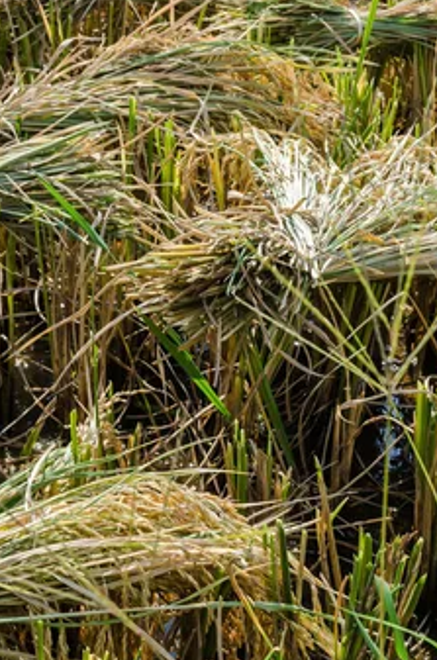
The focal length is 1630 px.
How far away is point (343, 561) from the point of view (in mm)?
2123

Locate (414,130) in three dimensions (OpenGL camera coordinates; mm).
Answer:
(340, 346, -2809)

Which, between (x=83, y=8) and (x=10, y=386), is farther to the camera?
(x=83, y=8)

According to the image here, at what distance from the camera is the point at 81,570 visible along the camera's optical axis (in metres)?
1.64

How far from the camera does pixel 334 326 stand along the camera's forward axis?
2.13 m

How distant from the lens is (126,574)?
165cm

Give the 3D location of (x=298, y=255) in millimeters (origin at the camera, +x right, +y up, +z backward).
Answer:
(100, 93, -2032)

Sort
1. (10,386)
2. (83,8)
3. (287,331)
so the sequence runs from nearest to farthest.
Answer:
(287,331)
(10,386)
(83,8)

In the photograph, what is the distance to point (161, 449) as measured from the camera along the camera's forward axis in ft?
7.33

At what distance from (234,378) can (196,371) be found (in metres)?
0.11

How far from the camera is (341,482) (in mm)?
2236

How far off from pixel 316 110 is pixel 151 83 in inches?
10.8

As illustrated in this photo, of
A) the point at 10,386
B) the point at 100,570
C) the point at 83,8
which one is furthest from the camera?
the point at 83,8

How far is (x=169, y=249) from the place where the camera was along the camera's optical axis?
6.88ft

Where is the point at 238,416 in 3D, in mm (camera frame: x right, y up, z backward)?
(26, -113, -2152)

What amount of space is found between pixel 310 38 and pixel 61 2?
46cm

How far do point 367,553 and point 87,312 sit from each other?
763mm

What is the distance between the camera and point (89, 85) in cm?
245

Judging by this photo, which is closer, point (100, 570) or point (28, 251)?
point (100, 570)

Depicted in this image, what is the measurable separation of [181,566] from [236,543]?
0.07 meters

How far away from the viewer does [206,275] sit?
2041 mm

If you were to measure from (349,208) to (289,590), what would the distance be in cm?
61

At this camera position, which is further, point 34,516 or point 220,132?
point 220,132
